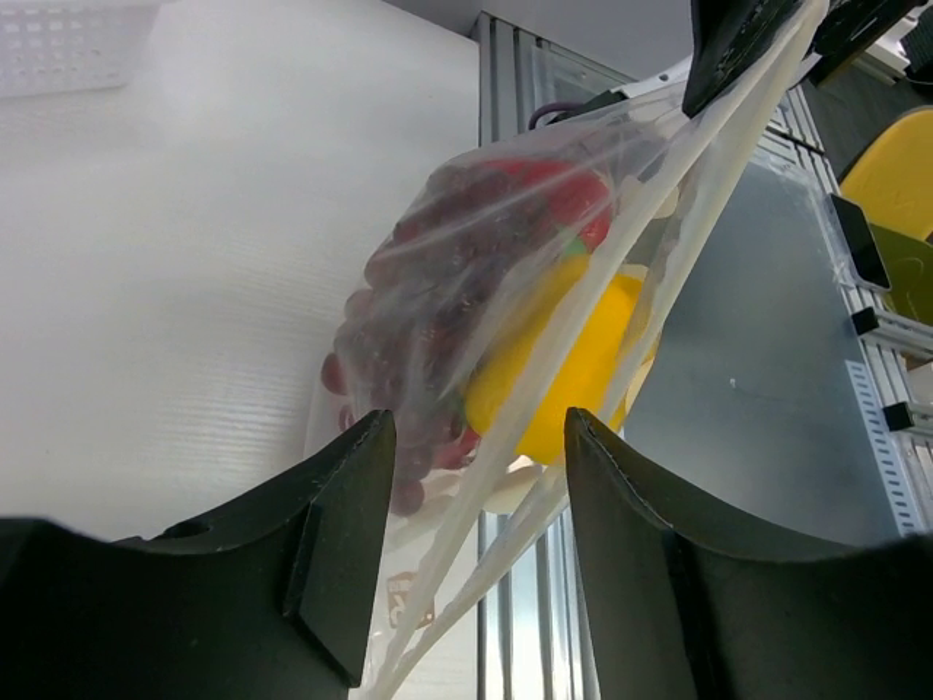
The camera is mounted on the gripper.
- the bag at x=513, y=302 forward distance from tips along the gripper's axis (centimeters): 7.4
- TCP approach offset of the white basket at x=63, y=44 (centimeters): 27.0
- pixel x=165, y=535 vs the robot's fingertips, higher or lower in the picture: lower
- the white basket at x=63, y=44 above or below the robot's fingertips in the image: above
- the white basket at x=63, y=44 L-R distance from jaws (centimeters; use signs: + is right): -24.7
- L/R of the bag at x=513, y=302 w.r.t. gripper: right
